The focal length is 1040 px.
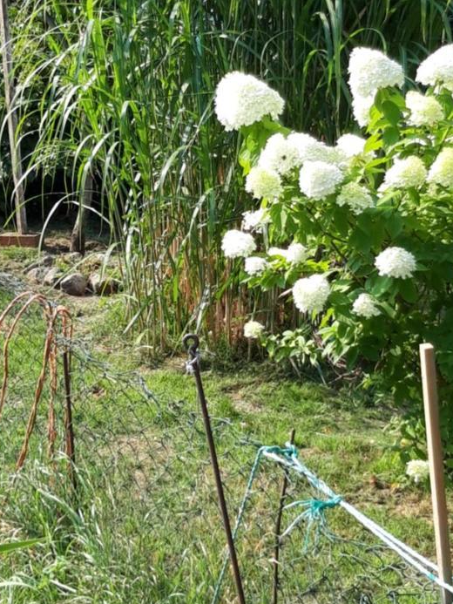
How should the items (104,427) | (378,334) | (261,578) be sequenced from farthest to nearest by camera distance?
(104,427), (378,334), (261,578)

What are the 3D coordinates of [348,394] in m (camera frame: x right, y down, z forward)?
(0.53, 0.40, 4.56)

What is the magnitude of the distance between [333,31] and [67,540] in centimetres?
203

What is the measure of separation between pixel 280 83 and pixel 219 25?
1.43 feet

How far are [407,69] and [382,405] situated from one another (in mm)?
1431

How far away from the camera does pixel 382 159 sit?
2.89 meters

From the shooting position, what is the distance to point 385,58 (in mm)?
2736

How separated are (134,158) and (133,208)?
0.75ft

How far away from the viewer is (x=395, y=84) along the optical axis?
9.12 feet

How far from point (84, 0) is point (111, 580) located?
3122 millimetres

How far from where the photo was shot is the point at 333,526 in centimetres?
331

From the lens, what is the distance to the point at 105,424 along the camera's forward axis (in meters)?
3.63

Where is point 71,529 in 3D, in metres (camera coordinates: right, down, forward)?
(-0.44, 0.64, 2.97)

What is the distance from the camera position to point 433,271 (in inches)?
116

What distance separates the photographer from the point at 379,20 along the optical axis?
4.14m

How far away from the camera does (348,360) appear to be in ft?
11.9

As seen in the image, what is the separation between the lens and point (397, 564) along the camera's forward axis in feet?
9.63

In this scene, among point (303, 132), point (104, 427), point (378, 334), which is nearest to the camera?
point (378, 334)

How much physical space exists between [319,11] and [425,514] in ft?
6.66

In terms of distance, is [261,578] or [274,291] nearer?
[261,578]

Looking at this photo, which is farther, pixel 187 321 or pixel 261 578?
pixel 187 321

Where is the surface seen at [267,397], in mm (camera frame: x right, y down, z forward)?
(176, 406, 4467)

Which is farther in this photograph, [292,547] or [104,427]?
[104,427]
